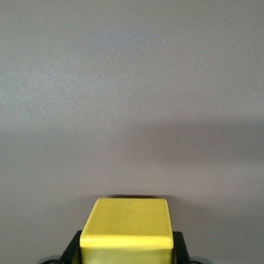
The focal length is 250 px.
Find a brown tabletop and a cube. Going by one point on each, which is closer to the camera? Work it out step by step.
Brown tabletop: at (146, 95), depth ≈ 17.4 cm
Cube: at (127, 250), depth ≈ 13.0 cm
Depths: 13.0 < 17.4
Closer to the camera: cube
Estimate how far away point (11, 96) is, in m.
0.179
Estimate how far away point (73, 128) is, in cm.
18.1
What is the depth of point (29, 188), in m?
0.191
